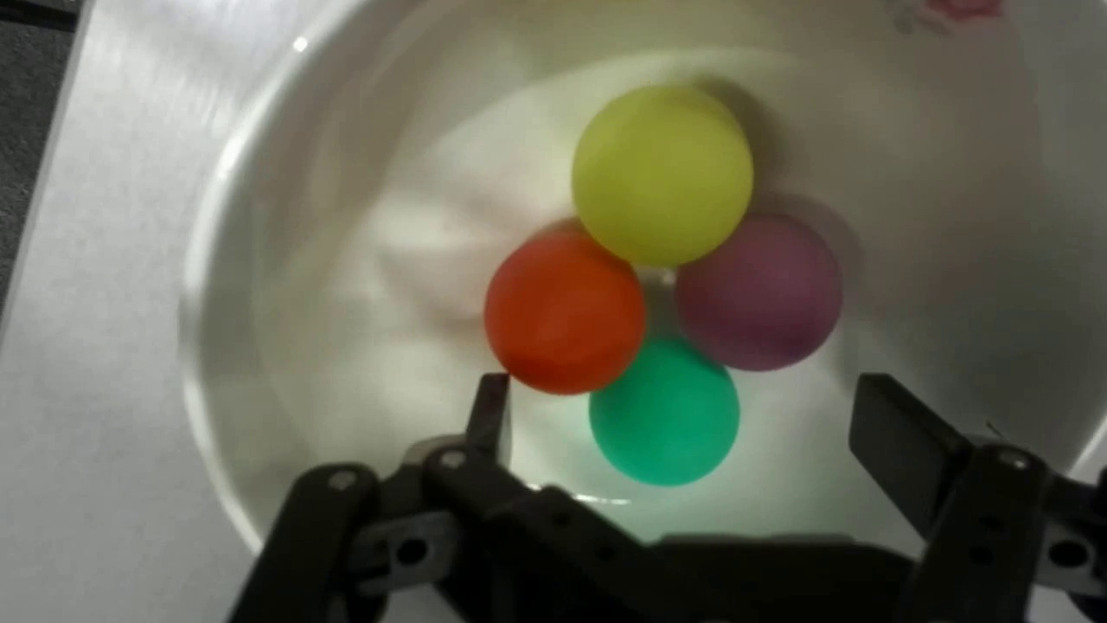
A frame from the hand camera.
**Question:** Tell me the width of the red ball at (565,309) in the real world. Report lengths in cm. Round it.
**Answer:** 4 centimetres

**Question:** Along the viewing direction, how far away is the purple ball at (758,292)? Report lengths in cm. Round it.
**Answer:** 15 centimetres

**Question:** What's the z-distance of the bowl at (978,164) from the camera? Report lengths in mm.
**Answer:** 134 millimetres

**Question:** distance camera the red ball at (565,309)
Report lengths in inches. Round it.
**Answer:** 6 inches

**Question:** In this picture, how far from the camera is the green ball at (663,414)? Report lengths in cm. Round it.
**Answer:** 16 centimetres

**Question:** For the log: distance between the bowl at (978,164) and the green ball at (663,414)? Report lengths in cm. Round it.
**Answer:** 9 centimetres

